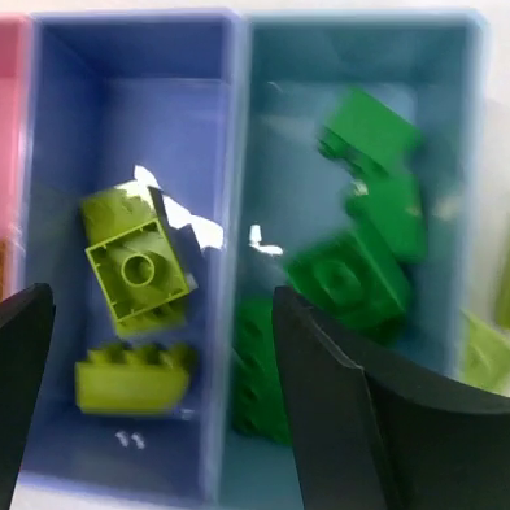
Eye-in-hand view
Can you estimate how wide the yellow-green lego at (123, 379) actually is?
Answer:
2.7 centimeters.
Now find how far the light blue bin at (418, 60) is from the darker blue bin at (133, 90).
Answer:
12.4 centimeters.
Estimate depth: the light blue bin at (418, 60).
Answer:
18.7 centimeters.
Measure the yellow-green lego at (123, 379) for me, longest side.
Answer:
4.8 centimeters.
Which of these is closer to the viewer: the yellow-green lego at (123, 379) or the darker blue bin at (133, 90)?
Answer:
The yellow-green lego.
